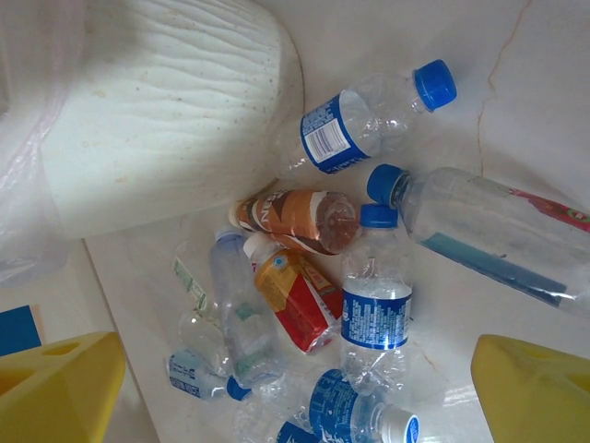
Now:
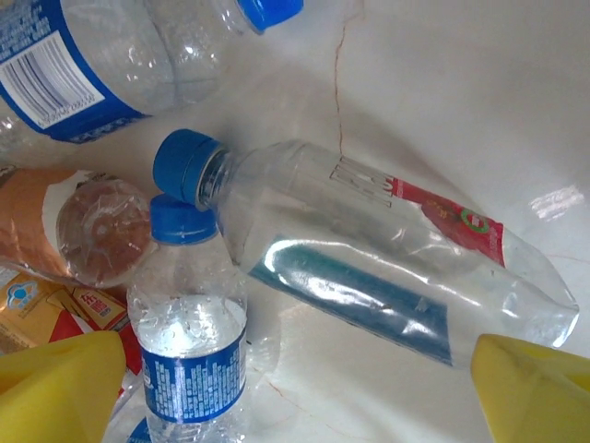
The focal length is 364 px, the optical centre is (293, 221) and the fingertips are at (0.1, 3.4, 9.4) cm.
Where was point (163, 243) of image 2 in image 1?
[367, 228]
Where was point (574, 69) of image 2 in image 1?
out of view
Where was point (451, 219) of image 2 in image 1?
[555, 211]
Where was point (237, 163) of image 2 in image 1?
[413, 180]
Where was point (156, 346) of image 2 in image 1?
[354, 289]
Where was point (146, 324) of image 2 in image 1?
[351, 275]
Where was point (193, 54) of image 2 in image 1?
[396, 124]
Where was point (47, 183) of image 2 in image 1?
[312, 191]
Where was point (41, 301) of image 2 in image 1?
[289, 267]
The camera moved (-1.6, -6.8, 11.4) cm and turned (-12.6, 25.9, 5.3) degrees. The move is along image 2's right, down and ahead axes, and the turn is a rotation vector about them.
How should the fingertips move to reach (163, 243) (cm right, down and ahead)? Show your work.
Same point in image 1: (367, 228)
Lens distortion: small
With the camera's turn undone = (367, 228) rotated by (12.6, -25.9, -5.3) degrees = (195, 146)
Shift in y = 146 − 243 = -97 px
Pixels from centre = 146 − 221 = -75 px
Depth = (focal length × move down − pixels from centre × move ahead) ÷ shift = (364 × (-6.8) − (-75) × 11.4) ÷ (-97) = (-2475.2 − (-855)) ÷ (-97) = -1620.2 ÷ (-97) = 16.7 cm
Right of the camera = (x − centre x) × depth ÷ focal length = (163 − 293) × 16.7 ÷ 364 = -6.0 cm
Down from the camera = (y − centre y) × depth ÷ focal length = (243 − 221) × 16.7 ÷ 364 = 1.0 cm
From the fingertips = (right, down, depth) − fingertips = (-6.0, 1.0, 16.7) − (0.1, 3.4, 9.4) = (-6.1, -2.4, 7.3) cm
If I closed now, would that point be between the fingertips? no
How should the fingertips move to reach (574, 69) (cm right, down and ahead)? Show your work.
Same point in image 1: out of view, so can't triangulate
Depth by eye ≈ 13.1 cm
Right of the camera ≈ 10.3 cm
Down from the camera ≈ -5.5 cm
From the fingertips = (right, down, depth) − fingertips = (10.3, -5.5, 13.1) − (0.1, 3.4, 9.4) = (10.2, -8.9, 3.7) cm
If I closed now, would that point be between the fingertips? no
